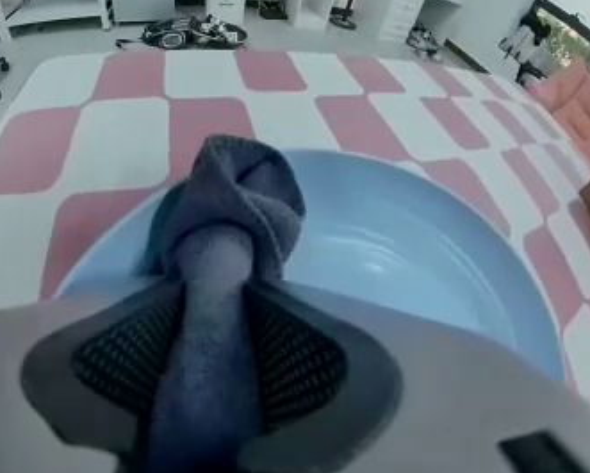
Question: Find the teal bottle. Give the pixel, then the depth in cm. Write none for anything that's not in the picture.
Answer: none

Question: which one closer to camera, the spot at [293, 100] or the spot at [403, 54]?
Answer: The spot at [293, 100], it seems.

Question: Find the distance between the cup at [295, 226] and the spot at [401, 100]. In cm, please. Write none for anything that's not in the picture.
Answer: none

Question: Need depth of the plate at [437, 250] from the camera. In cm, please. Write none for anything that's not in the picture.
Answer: Estimated at 17.4 centimetres.

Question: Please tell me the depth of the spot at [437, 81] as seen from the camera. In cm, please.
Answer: About 33.2 centimetres from the camera.

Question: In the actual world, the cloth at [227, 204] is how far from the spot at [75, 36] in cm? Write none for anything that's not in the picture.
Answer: ~248.0 centimetres

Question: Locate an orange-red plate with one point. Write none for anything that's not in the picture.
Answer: none

